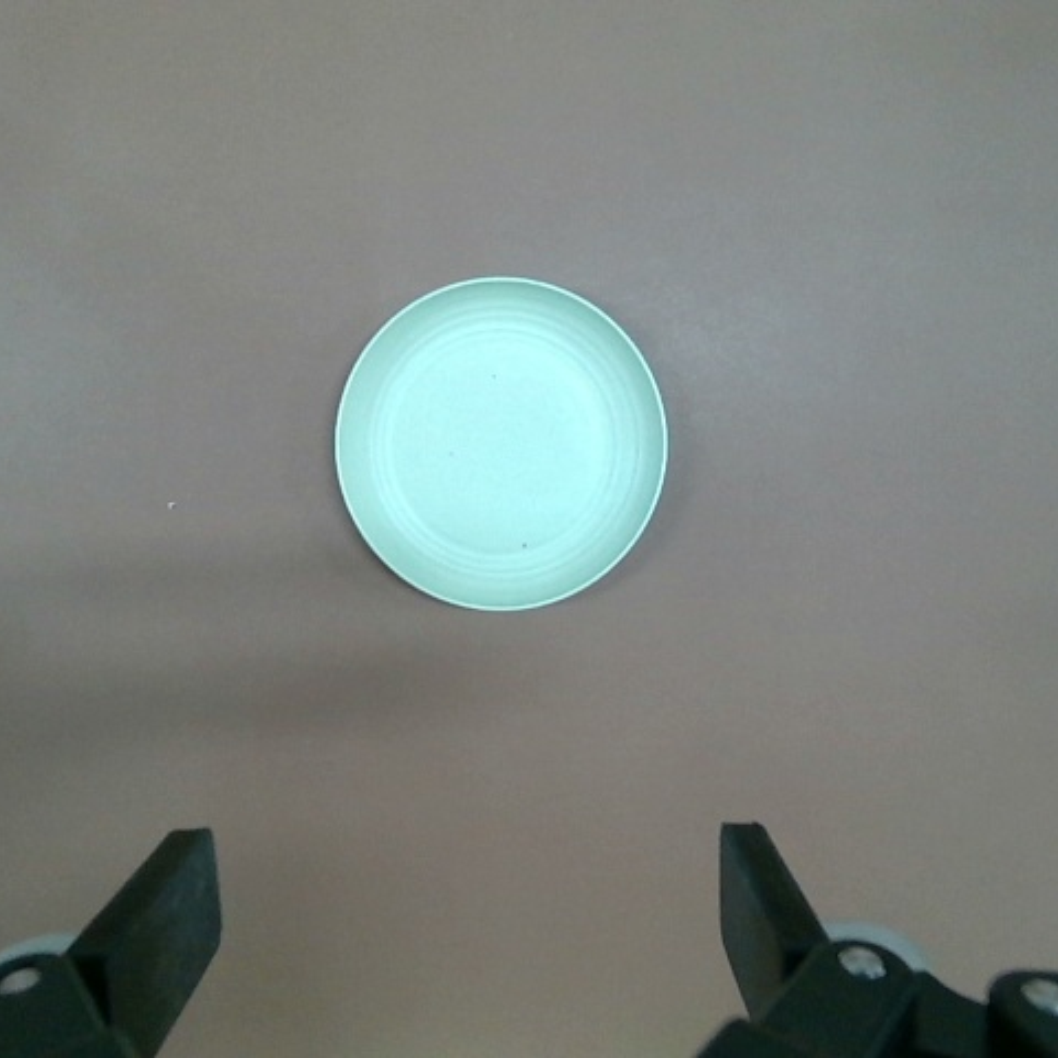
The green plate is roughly 22.9cm across.
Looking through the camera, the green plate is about 59.8cm away.
